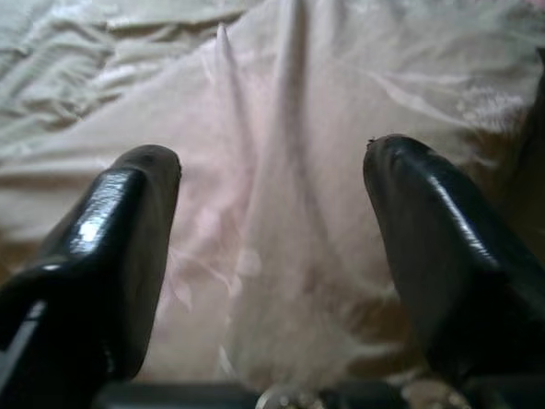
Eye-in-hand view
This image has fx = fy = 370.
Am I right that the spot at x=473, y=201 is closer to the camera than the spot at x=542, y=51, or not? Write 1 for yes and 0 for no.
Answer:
1
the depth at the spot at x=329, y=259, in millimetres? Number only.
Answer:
225
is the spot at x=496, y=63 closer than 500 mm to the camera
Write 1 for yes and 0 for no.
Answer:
1
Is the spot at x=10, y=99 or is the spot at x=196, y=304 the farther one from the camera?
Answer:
spot at x=10, y=99
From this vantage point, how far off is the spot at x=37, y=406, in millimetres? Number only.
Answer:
50
